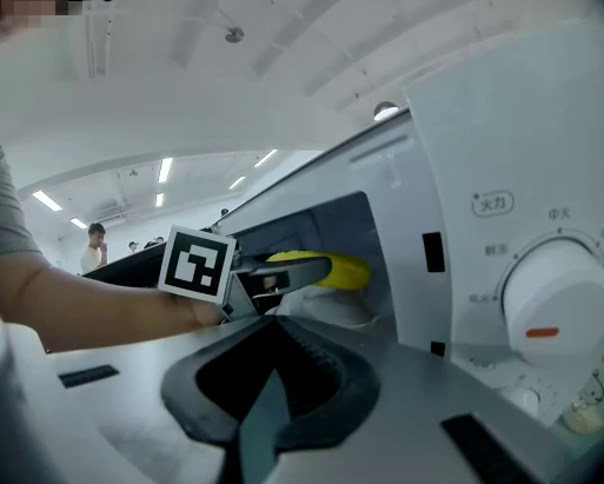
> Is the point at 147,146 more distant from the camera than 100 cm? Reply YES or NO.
YES
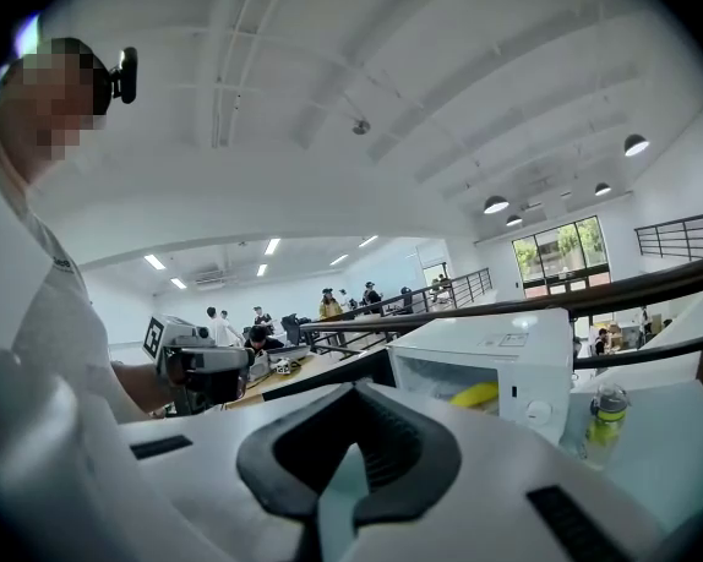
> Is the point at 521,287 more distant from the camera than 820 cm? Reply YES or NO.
NO
